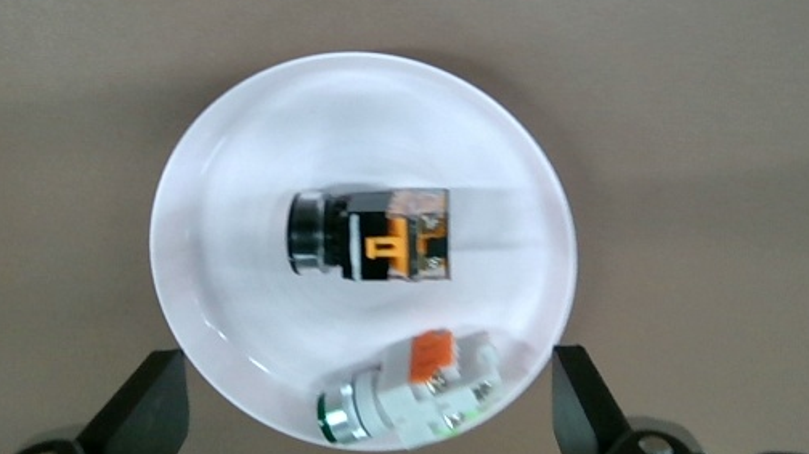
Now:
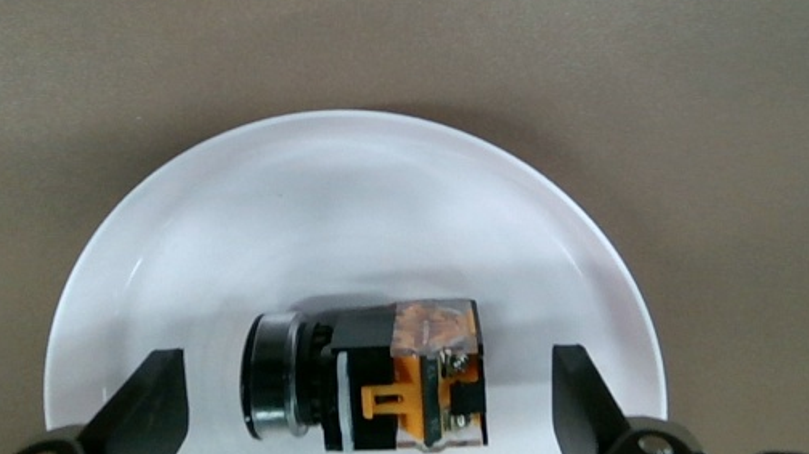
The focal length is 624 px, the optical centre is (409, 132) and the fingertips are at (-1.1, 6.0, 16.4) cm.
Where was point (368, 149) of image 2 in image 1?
[374, 80]
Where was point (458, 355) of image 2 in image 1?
[432, 219]
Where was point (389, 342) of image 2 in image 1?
[385, 209]
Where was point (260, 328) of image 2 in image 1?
[298, 201]
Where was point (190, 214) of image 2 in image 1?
[248, 124]
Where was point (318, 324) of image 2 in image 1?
[338, 200]
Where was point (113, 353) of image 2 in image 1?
[194, 220]
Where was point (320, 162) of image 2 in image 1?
[340, 89]
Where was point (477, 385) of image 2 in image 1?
[443, 239]
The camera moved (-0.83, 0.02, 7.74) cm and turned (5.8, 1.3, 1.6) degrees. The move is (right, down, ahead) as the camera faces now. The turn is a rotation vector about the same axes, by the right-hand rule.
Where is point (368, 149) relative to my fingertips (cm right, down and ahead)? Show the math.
In image 1: (374, 80)
Lens distortion: small
Corrected for the turn = (374, 80) rotated by (-5.8, -1.3, -1.6) degrees = (359, 144)
Parallax in x = 359 - 368 = -9 px, too small to triangulate
Depth: about 18.4 cm
Right of the camera = (x - centre x) * depth / focal length = (368 - 409) * 18.4 / 624 = -1.2 cm
Down from the camera = (y - centre y) * depth / focal length = (149 - 132) * 18.4 / 624 = 0.5 cm
Offset = (right, down, depth) - fingertips = (-1.2, 0.5, 18.4) - (-1.1, 6.0, 16.4) = (-0.1, -5.5, 2.0) cm
Between the fingers? no
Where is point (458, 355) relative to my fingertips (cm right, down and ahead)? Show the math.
In image 1: (432, 219)
Lens distortion: small
Corrected for the turn = (432, 219) rotated by (-5.8, -1.3, -1.6) degrees = (421, 284)
Parallax in y = 284 - 355 = -71 px
Pixels from centre = 284 - 132 = 152 px
Depth = (focal length * move down - pixels from centre * move ahead) / parallax = (624 * 0.02 - 152 * 7.74) / (-71) = (12.48 - 1176.48) / (-71) = -1164 / (-71) = 16.4 cm
Right of the camera = (x - centre x) * depth / focal length = (458 - 409) * 16.4 / 624 = 1.3 cm
Down from the camera = (y - centre y) * depth / focal length = (355 - 132) * 16.4 / 624 = 5.9 cm
Offset = (right, down, depth) - fingertips = (1.3, 5.9, 16.4) - (-1.1, 6.0, 16.4) = (2.4, -0.1, 0.0) cm
Between the fingers? maybe
